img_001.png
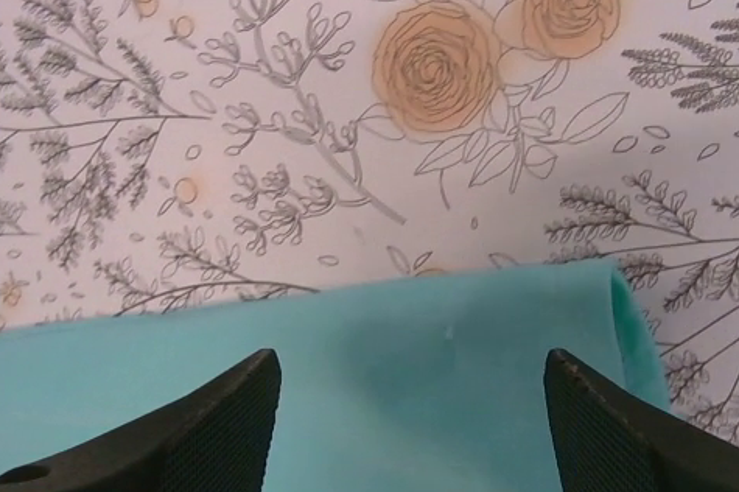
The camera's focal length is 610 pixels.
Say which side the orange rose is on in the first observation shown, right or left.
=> right
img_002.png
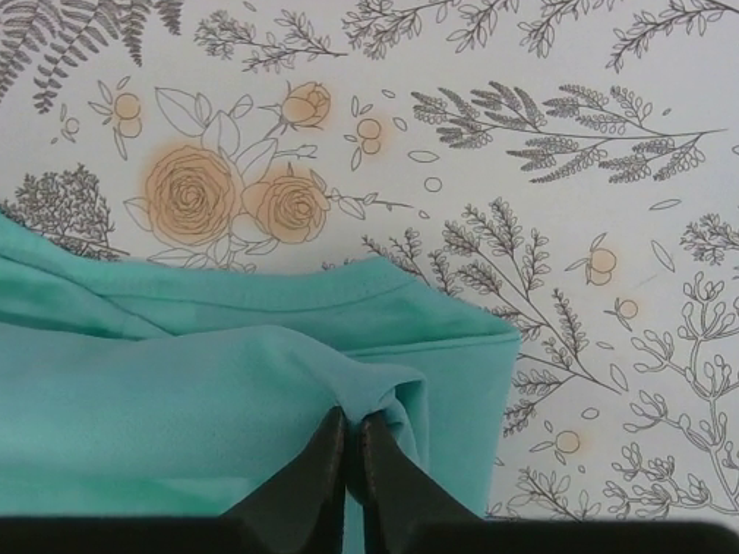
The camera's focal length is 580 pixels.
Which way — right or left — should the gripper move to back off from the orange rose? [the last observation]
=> right
